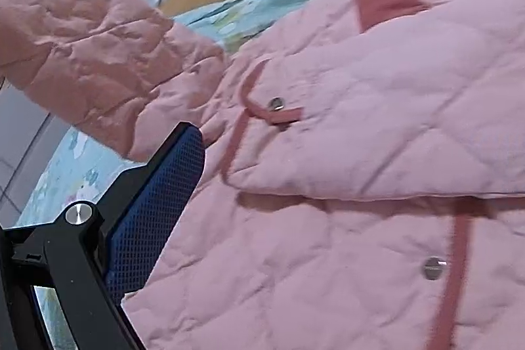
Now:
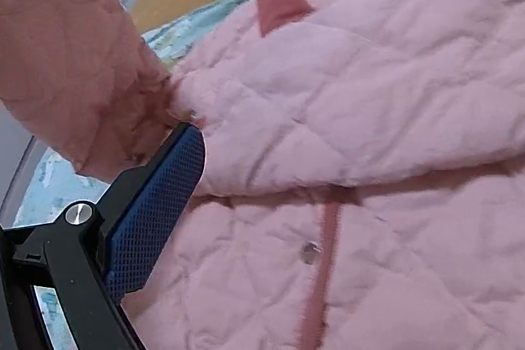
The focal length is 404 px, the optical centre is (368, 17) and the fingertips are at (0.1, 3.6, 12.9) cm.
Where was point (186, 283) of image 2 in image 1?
[270, 294]
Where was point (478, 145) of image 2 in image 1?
out of view
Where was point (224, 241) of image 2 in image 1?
[322, 249]
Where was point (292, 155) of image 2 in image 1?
[425, 162]
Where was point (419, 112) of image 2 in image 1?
out of view
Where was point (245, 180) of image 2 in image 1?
[361, 186]
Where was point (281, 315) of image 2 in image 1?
[402, 336]
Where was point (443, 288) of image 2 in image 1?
out of view
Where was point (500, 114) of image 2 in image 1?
out of view
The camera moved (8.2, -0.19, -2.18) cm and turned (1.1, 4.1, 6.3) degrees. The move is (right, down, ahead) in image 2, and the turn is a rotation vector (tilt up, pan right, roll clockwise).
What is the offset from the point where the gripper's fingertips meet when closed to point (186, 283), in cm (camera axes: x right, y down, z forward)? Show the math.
In image 1: (270, 294)
Lens distortion: too large to triangulate
Depth by eye ≈ 24.9 cm
Right of the camera ≈ -14.7 cm
Down from the camera ≈ 21.5 cm
From the fingertips = (right, down, depth) − fingertips = (-14.7, 21.5, 24.9) − (0.1, 3.6, 12.9) = (-14.8, 17.9, 12.0) cm
Is that point where the fingertips would close? no
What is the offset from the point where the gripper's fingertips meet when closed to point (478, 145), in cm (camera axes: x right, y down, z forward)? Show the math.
In image 1: out of view, so can't triangulate
Depth by eye ≈ 20.0 cm
Right of the camera ≈ 5.8 cm
Down from the camera ≈ 6.7 cm
From the fingertips = (right, down, depth) − fingertips = (5.8, 6.7, 20.0) − (0.1, 3.6, 12.9) = (5.7, 3.1, 7.1) cm
Is that point where the fingertips would close? no
